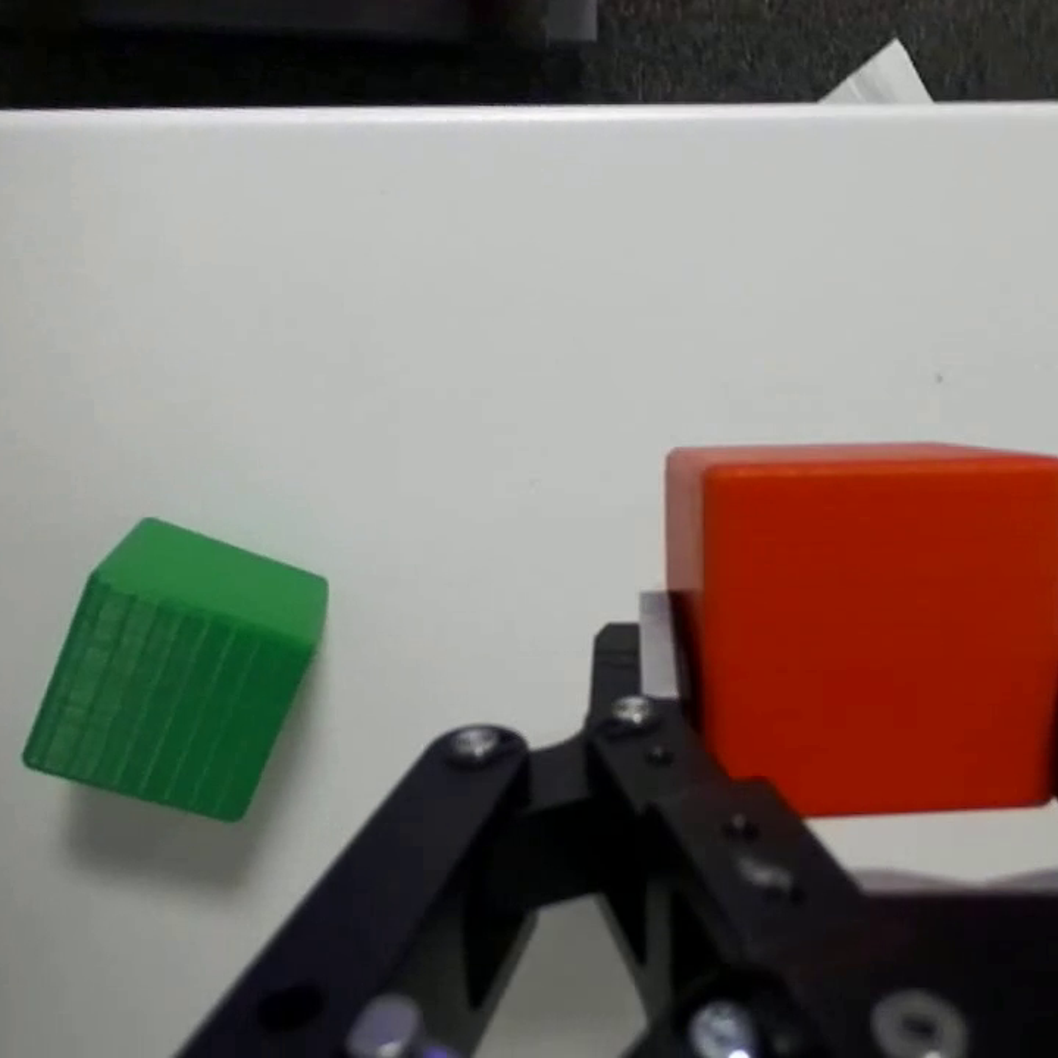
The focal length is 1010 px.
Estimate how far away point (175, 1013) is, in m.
0.297
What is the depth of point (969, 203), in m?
0.287
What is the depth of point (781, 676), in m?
0.141
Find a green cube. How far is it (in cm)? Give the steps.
Location: (172, 676)
Edge pixels: (134, 796), (228, 544)
Span in pixels = √((228 − 134)² + (796 − 544)²) = 269 px
True span ≈ 6.4 cm
Depth = focal length × true span ÷ span in pixels = 1010 × 6.4 ÷ 269 = 24.0 cm
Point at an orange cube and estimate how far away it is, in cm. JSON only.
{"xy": [885, 632], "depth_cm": 14.1}
